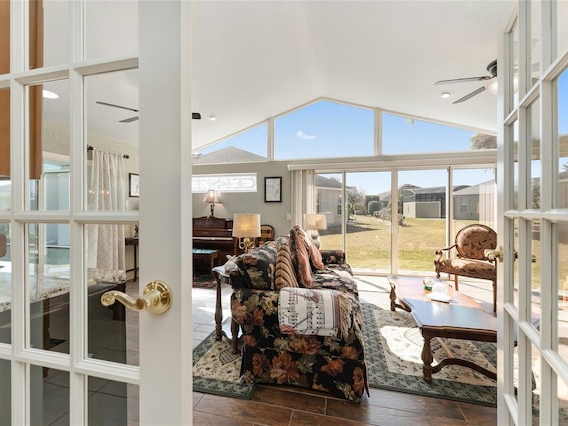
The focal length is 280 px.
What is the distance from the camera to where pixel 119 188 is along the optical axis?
0.67 metres

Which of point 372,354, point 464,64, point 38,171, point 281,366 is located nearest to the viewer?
point 38,171

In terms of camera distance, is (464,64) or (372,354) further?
(464,64)

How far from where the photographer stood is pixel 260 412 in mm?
1653

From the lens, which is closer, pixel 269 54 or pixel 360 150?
pixel 269 54

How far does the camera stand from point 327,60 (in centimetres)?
367

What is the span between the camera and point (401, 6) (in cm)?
247

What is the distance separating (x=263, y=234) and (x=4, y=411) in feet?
14.9

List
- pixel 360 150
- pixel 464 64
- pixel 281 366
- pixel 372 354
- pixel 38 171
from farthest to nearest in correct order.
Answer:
pixel 360 150 > pixel 464 64 > pixel 372 354 > pixel 281 366 > pixel 38 171

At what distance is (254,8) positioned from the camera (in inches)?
103

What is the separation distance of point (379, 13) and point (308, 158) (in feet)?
9.03

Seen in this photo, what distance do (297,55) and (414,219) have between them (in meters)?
3.30

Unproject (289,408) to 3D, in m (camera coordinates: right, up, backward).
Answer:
(0.03, -1.19, -1.69)

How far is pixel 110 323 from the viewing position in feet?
2.34

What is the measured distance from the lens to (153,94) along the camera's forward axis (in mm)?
561

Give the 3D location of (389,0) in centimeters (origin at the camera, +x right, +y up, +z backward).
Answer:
(91, 184, -242)

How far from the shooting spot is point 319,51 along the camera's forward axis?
11.3ft

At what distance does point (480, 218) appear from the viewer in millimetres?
4668

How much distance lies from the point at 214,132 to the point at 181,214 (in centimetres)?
502

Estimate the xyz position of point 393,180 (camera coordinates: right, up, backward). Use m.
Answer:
(1.94, 0.57, -4.94)

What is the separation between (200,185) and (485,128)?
5149 millimetres

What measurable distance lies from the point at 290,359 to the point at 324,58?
11.5 feet
